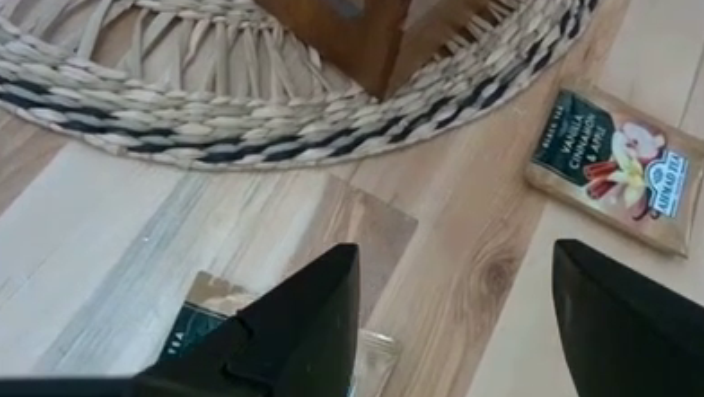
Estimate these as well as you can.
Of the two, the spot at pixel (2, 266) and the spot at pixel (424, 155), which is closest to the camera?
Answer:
The spot at pixel (2, 266)
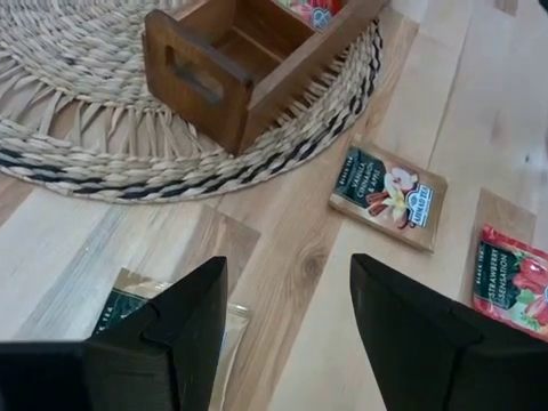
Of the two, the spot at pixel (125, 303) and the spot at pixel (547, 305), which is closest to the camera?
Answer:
The spot at pixel (125, 303)
